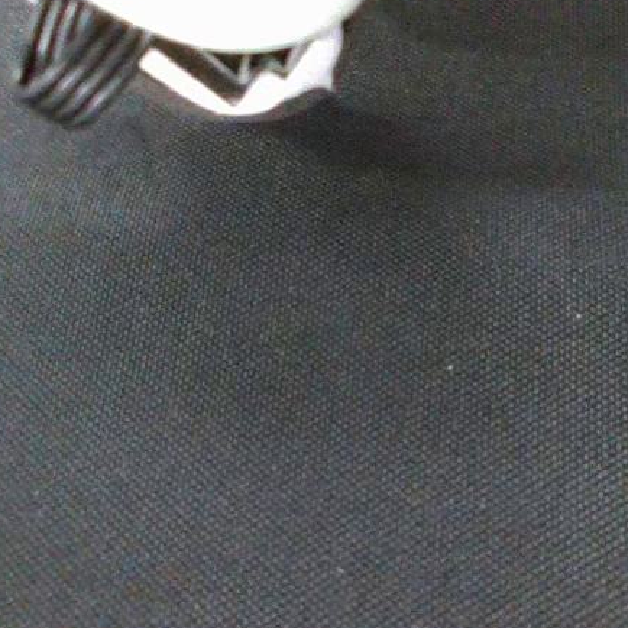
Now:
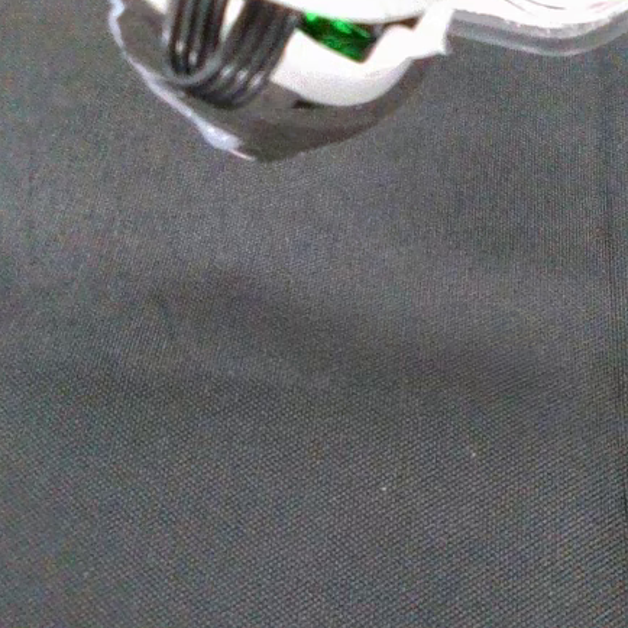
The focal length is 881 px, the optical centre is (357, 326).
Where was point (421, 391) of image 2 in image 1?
[501, 240]
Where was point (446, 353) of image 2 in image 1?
[534, 189]
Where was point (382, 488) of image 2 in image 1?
[450, 371]
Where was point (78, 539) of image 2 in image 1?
[31, 449]
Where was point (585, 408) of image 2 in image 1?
out of view
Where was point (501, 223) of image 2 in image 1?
[605, 16]
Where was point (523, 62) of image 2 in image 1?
out of view
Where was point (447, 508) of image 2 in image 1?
[545, 396]
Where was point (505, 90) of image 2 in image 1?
out of view
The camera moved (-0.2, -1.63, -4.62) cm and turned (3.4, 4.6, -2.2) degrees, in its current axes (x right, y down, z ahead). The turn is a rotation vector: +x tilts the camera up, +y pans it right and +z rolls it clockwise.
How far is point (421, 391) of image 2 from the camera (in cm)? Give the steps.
Same point in image 1: (501, 240)
Lens distortion: small
With the camera's turn undone = (501, 240) rotated by (-3.4, -4.6, 2.2) degrees = (431, 297)
Parallax in y = 297 - 391 = -94 px
Pixels from centre = 297 - 326 = -29 px
Depth = (focal length * move down - pixels from centre * move ahead) / parallax = (881 * (-1.63) - (-29) * (-4.62)) / (-94) = (-1436.03 - 133.98) / (-94) = -1570.01 / (-94) = 16.7 cm
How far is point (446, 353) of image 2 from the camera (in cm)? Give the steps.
Same point in image 1: (534, 189)
Lens distortion: small
With the camera's turn undone = (534, 189) rotated by (-3.4, -4.6, 2.2) degrees = (464, 249)
Parallax in y = 249 - 353 = -104 px
Pixels from centre = 249 - 326 = -77 px
Depth = (focal length * move down - pixels from centre * move ahead) / parallax = (881 * (-1.63) - (-77) * (-4.62)) / (-104) = (-1436.03 - 355.74) / (-104) = -1791.77 / (-104) = 17.2 cm
